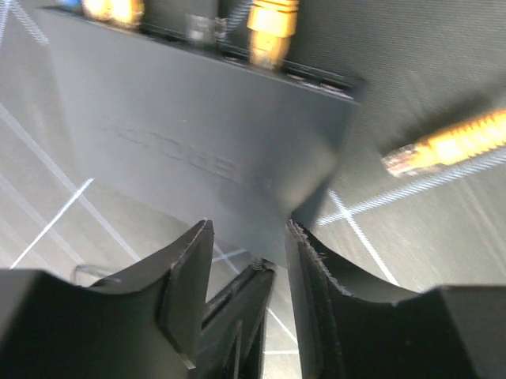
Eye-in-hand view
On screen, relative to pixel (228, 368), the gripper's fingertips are higher.
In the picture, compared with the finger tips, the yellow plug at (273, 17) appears higher.
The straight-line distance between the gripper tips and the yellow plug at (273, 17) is 0.089 metres.
